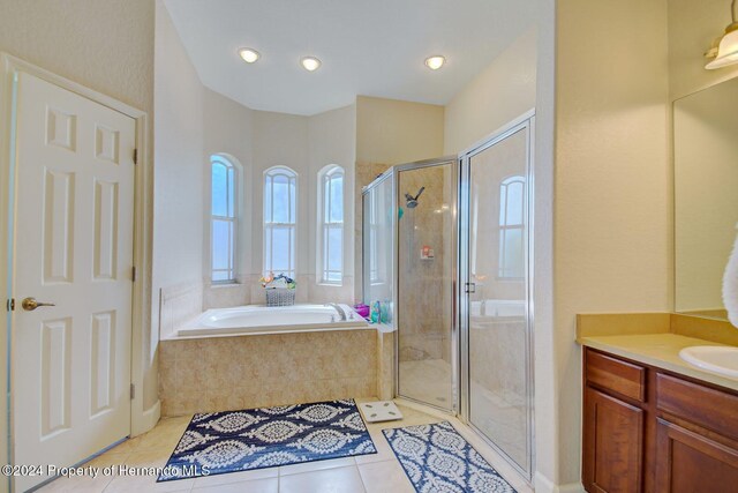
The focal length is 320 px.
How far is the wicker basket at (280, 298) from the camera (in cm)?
363.5
